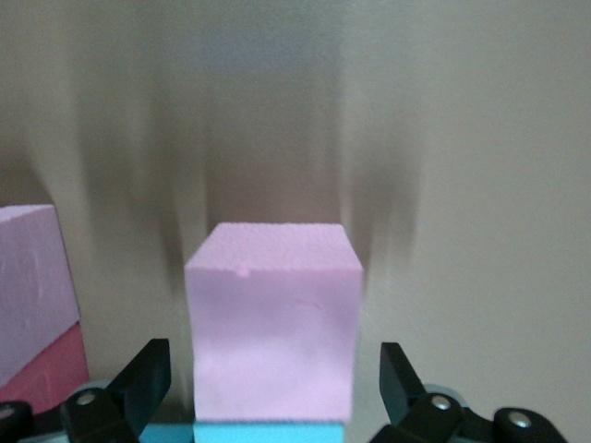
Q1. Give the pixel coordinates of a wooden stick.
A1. There isn't a wooden stick in this view.

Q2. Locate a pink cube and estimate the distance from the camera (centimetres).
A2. (274, 318), 11.9 centimeters

